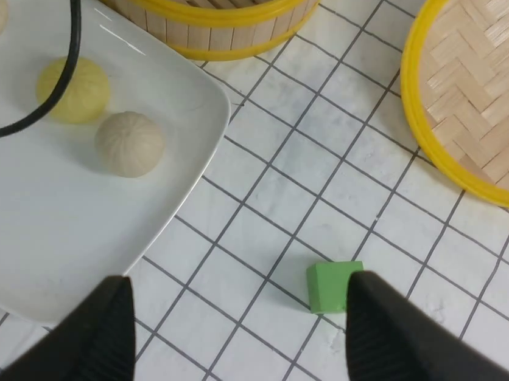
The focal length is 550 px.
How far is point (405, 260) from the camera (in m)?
0.43
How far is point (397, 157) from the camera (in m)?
0.47
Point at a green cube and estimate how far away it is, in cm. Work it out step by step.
Pixel: (328, 275)
Opposite edges: (334, 262), (336, 312)
Apparent size = √((336 − 334)² + (312 − 262)²) = 50 px
Physical size ≈ 3.4 cm
Depth = focal length × physical size / apparent size = 550 × 3.4 / 50 = 37.4 cm
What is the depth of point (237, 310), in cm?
41.4
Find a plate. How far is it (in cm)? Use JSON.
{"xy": [11, 208], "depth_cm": 42.7}
